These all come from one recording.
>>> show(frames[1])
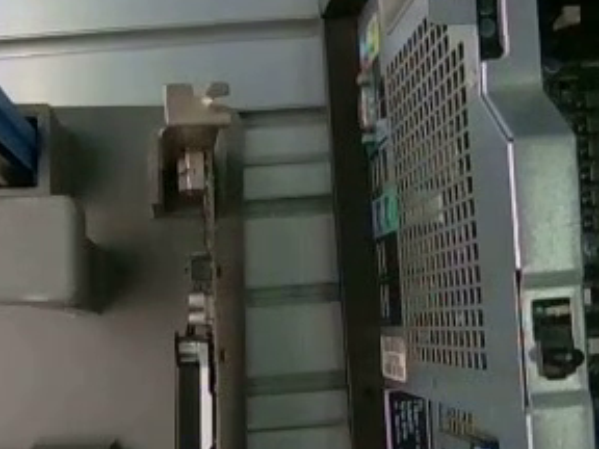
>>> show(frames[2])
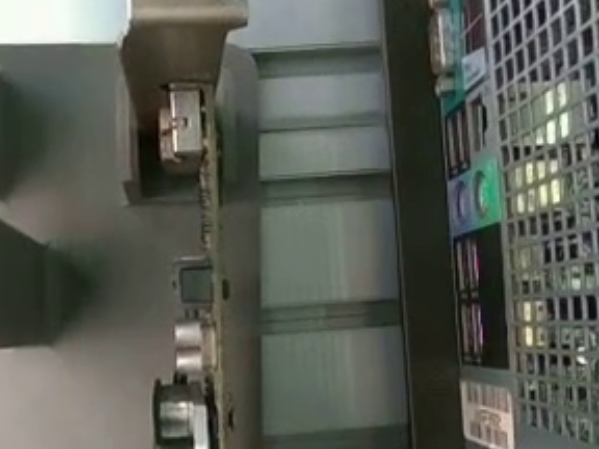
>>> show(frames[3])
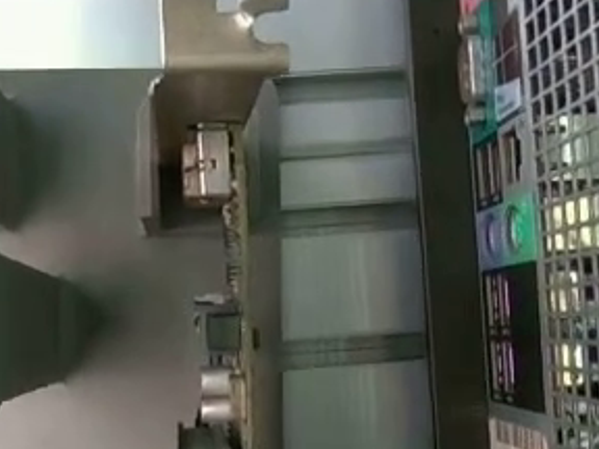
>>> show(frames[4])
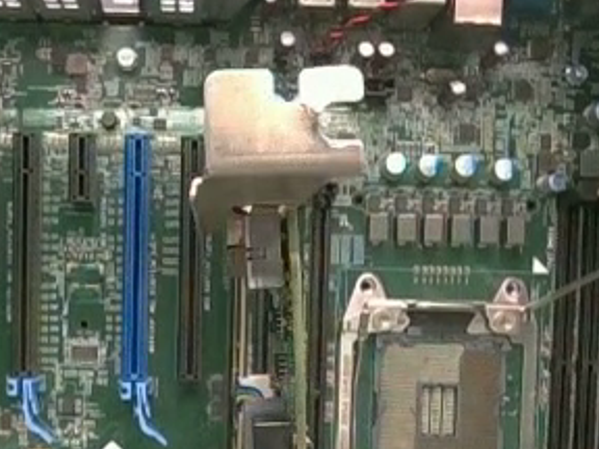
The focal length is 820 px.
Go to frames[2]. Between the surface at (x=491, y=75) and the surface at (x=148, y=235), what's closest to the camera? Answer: I'd say the surface at (x=491, y=75).
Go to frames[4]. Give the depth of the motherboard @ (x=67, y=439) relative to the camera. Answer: Somewhere near 29.4 cm.
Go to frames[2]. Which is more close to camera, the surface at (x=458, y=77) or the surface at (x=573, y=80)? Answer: That would be the surface at (x=573, y=80).
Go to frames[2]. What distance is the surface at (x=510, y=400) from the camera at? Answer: Somewhere near 20.6 cm.
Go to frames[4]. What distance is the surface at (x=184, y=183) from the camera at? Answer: About 30.8 cm from the camera.
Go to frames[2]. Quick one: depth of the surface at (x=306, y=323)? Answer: It's 25.7 cm away.
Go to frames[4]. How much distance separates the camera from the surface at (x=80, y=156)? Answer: 30.0 cm, roughly.
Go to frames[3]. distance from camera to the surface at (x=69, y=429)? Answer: Somewhere near 23.0 cm.
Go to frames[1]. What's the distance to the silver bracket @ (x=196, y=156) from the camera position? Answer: The silver bracket @ (x=196, y=156) sits about 28.7 cm away.
